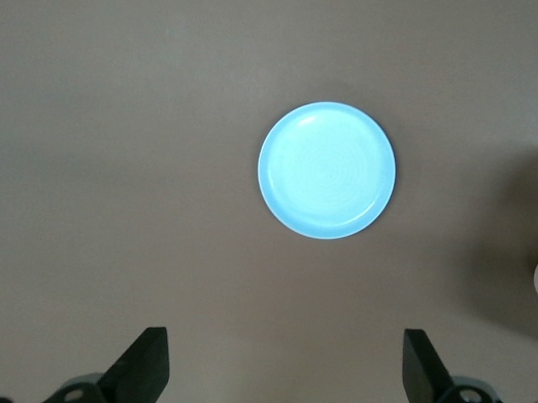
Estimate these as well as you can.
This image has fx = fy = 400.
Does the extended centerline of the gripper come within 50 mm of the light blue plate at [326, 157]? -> No
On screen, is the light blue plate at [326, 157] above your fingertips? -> Yes
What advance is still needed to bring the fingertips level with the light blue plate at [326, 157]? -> 39.3 cm
